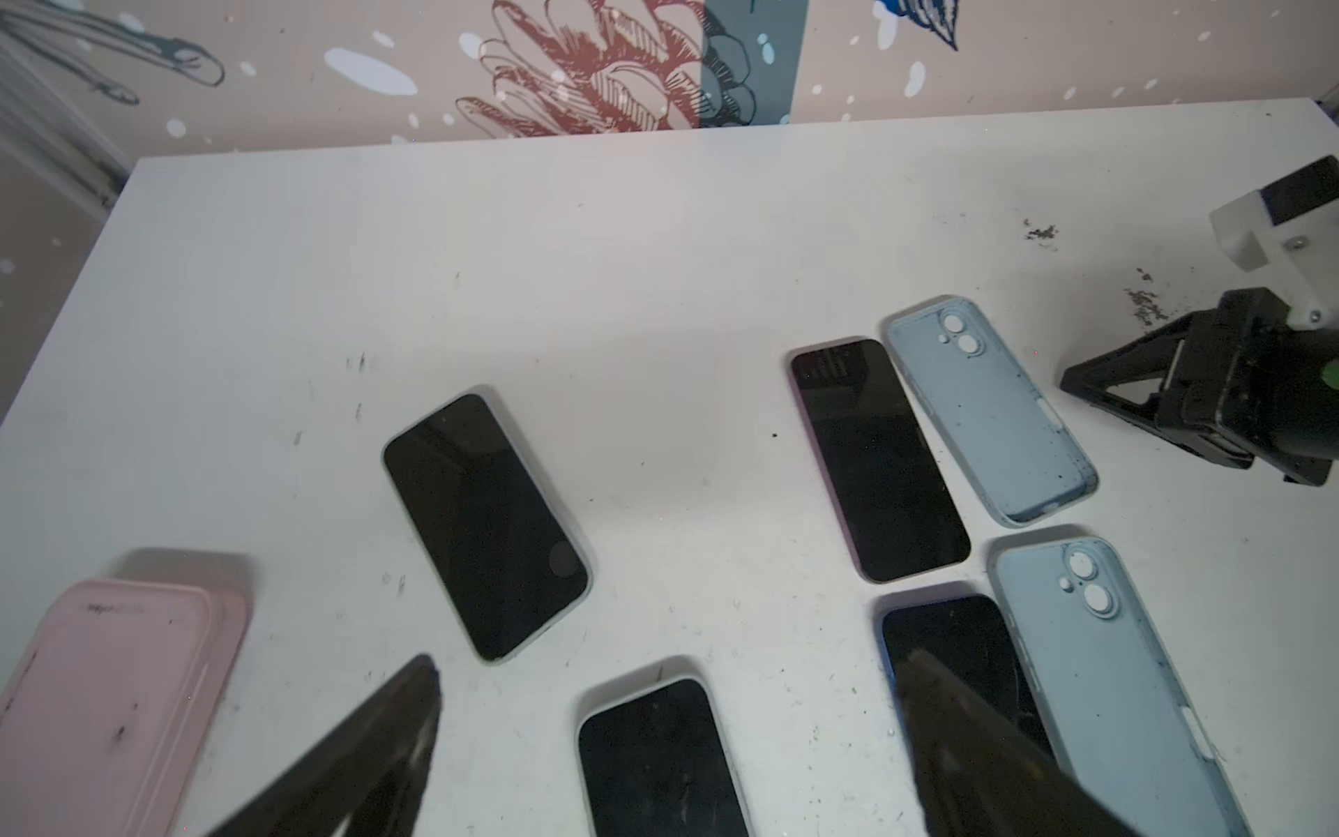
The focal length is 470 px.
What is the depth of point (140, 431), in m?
0.31
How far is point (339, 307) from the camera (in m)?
0.36
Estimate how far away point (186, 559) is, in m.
0.28
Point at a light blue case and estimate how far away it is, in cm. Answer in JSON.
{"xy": [1011, 443], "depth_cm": 31.4}
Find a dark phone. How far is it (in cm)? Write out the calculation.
Pixel: (509, 565)
Edges: (422, 420), (542, 628)
Span in pixels = sqrt((542 - 422)^2 + (628 - 420)^2) = 240 px
True span ≈ 14.5 cm
Distance from the camera = focal length * true span / span in pixels = 470 * 14.5 / 240 = 28.4 cm
